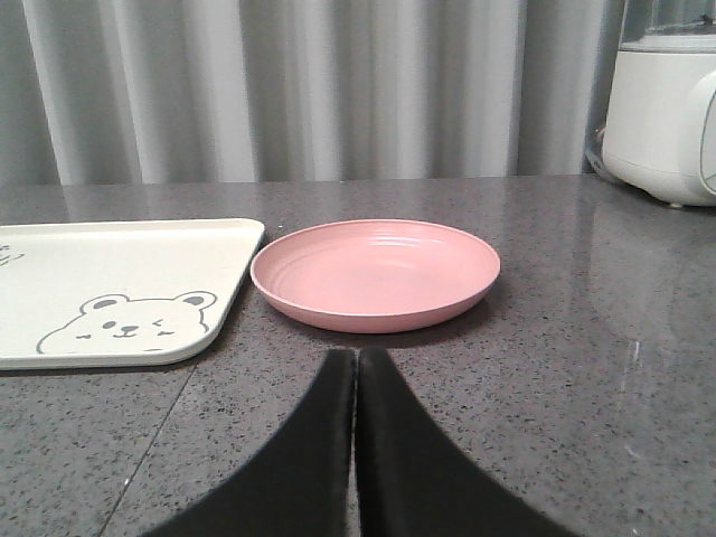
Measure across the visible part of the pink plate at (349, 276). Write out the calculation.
Actual size ≈ 18.2 cm
Edges: (251, 276), (497, 276)
Apparent size = 497 − 251 = 246 px
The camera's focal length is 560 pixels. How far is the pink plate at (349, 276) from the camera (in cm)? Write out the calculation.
Depth = focal length × actual size ÷ apparent size = 560 × 18.2 ÷ 246 = 41.4 cm
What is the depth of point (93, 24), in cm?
76.6
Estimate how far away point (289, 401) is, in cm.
31.7
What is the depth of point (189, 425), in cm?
30.0
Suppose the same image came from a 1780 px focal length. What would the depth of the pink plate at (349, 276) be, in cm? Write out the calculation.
Depth = focal length × actual size ÷ apparent size = 1780 × 18.2 ÷ 246 = 131.7 cm
